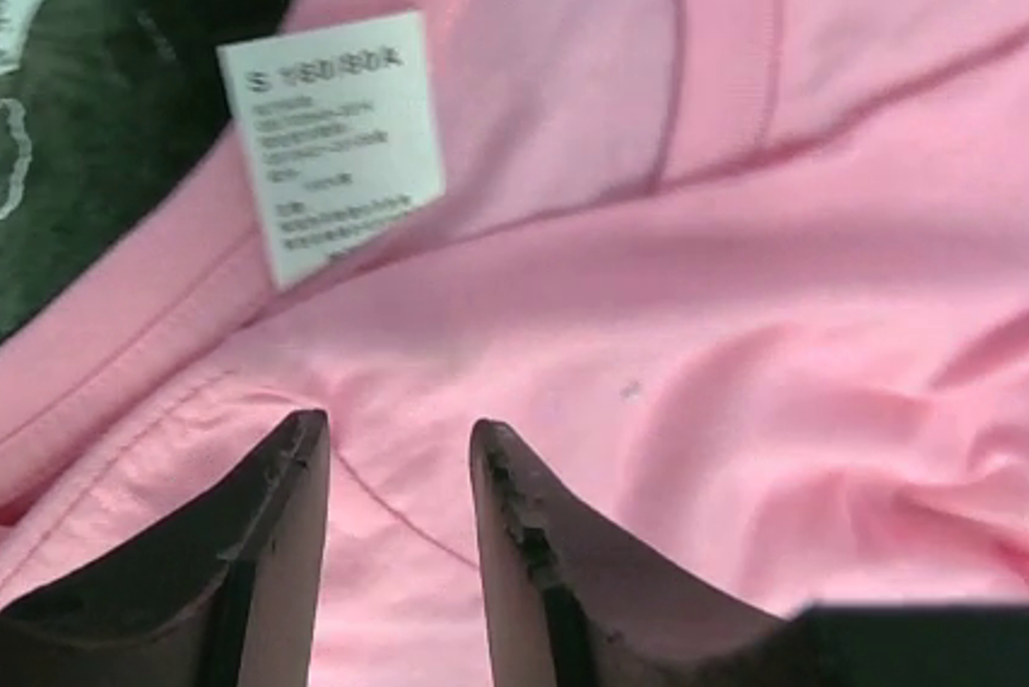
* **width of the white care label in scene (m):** 0.032
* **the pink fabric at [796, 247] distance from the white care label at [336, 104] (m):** 0.095
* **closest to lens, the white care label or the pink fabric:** white care label
